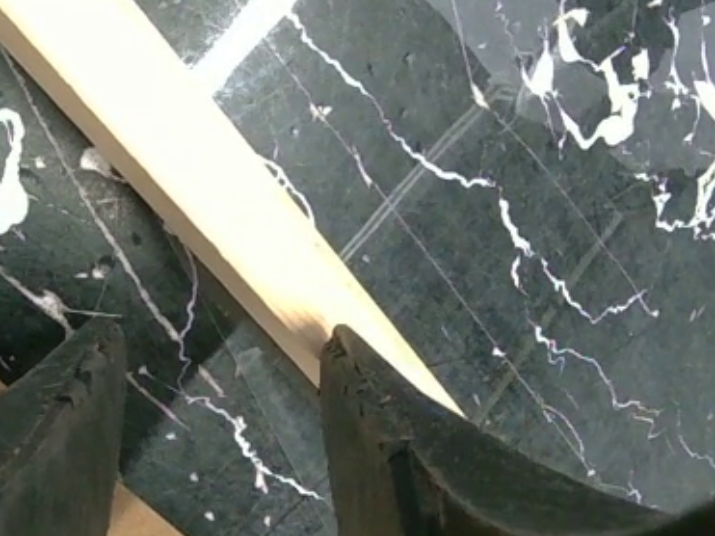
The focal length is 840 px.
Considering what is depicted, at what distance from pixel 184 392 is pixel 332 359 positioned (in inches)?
1.83

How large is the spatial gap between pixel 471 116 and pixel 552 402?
83 millimetres

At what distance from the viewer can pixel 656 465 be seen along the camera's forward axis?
0.870ft

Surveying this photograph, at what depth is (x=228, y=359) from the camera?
16.5 cm

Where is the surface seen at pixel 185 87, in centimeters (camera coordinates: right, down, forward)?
(-3.0, -3.2, 14.4)

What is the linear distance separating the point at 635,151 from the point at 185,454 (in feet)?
0.45

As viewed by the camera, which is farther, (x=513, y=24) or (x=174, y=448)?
(x=513, y=24)

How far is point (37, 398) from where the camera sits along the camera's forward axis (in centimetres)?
10.1

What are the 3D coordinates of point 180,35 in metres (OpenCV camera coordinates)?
(-0.031, -0.041, 0.142)

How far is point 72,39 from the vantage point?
126mm

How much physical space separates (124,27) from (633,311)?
162 mm

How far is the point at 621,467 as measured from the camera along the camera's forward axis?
25.5 cm

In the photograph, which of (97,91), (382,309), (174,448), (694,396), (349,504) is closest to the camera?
(349,504)

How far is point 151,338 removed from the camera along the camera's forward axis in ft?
0.50

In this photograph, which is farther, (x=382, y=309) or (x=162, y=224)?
(x=382, y=309)

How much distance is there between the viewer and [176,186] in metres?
0.14

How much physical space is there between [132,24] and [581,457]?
172mm

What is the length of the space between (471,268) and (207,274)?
68 mm

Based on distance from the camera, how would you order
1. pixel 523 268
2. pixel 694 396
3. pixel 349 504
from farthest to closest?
1. pixel 694 396
2. pixel 523 268
3. pixel 349 504

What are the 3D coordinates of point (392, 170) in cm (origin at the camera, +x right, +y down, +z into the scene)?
(0.7, -2.1, 17.8)

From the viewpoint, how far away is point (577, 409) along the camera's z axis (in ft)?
0.77

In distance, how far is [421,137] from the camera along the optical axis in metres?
0.18

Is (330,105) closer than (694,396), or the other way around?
(330,105)
